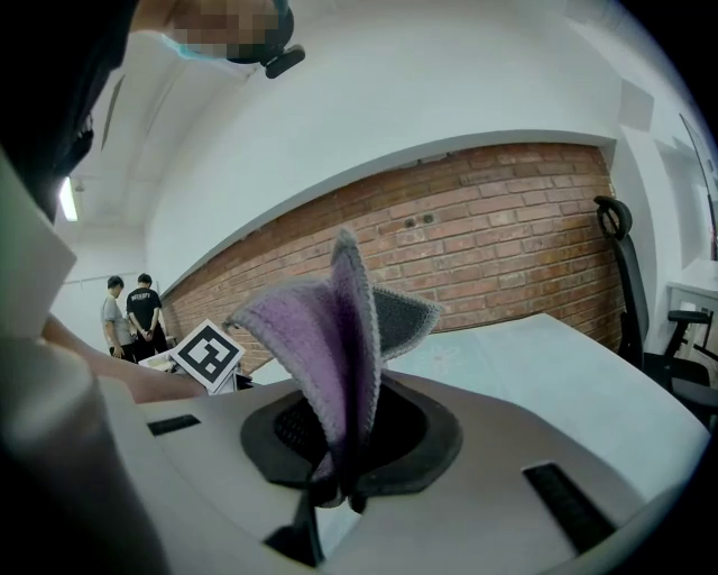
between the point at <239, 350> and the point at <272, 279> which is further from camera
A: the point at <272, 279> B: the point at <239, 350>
A
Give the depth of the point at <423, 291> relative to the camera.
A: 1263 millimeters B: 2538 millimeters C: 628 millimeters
C
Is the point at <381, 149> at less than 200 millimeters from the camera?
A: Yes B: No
B
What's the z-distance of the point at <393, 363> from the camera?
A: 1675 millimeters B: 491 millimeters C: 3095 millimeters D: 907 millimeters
B
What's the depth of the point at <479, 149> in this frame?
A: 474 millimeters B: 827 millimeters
A
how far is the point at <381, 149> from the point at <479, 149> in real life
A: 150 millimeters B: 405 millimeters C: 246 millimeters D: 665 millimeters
B
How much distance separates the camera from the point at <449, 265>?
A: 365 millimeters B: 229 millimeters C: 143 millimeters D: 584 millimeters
D
